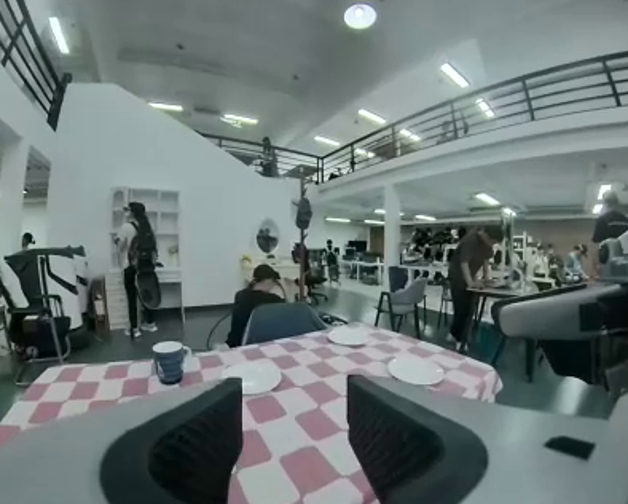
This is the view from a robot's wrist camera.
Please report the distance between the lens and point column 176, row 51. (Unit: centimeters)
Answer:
About 445.6 cm.
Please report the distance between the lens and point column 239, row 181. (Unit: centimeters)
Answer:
About 391.4 cm.
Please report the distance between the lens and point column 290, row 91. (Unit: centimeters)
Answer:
About 629.7 cm.
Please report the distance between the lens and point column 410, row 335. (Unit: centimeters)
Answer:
About 280.5 cm.
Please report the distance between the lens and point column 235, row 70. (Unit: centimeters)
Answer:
About 538.7 cm.
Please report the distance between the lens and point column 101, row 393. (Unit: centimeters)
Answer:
About 38.2 cm.
